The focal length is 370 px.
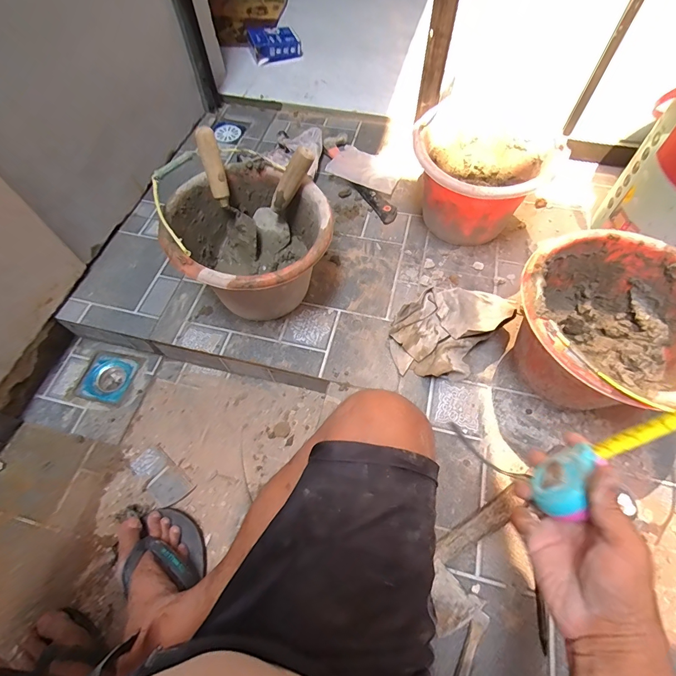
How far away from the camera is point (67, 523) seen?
0.663 m

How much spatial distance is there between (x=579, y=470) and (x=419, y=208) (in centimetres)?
70.9

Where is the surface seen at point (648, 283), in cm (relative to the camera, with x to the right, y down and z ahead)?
(50.6, -8.9, 60.8)

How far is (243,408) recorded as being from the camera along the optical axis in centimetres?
75.3

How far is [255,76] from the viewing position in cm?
120.7

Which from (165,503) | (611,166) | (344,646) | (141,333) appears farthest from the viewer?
(611,166)

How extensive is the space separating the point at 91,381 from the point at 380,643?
29.15 inches

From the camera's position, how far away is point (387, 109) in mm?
1107

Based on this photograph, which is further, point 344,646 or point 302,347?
point 302,347

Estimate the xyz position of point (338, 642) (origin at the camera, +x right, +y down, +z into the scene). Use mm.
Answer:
(1, 307, 377)

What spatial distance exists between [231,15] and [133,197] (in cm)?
109.1

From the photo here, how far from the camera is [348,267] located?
81.8 centimetres

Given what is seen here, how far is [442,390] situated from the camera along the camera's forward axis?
676 mm

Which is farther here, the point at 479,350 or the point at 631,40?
the point at 631,40

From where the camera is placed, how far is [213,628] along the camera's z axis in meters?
0.425

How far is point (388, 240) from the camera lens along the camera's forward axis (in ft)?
2.810

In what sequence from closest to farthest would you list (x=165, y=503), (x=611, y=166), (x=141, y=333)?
(x=165, y=503) < (x=141, y=333) < (x=611, y=166)

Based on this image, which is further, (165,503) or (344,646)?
(165,503)

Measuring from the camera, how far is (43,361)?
79.7 centimetres

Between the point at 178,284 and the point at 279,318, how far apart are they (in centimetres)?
24.8

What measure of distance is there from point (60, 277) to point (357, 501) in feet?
2.515

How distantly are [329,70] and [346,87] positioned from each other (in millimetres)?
107

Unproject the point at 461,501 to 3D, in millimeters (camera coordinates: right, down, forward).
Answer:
(194, 256, 585)
